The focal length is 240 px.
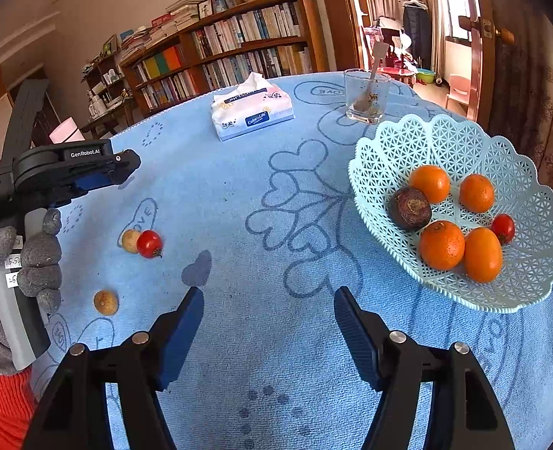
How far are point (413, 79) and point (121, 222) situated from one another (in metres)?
3.509

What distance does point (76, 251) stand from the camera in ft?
0.829

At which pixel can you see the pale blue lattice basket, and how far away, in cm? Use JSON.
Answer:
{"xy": [442, 141], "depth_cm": 20.3}

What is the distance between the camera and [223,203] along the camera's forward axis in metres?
0.253

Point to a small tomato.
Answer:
(503,228)

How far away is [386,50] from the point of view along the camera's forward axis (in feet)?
0.884

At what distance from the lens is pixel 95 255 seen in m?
0.241

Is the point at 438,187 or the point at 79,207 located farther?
the point at 79,207

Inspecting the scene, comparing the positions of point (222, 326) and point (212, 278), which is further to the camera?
point (212, 278)

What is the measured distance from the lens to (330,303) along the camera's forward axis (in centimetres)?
16.1

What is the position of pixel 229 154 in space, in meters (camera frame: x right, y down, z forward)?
(-0.065, -0.099, 0.316)

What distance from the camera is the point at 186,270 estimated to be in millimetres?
205

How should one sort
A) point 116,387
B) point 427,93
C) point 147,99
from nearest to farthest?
1. point 116,387
2. point 147,99
3. point 427,93

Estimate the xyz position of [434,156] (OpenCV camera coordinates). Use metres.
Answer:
(0.175, -0.076, 0.210)

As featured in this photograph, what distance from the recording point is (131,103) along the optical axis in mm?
1622

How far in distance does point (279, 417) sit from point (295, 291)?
94 mm

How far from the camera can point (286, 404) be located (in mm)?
117

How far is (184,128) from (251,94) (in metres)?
0.164

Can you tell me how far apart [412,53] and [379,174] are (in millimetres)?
4554
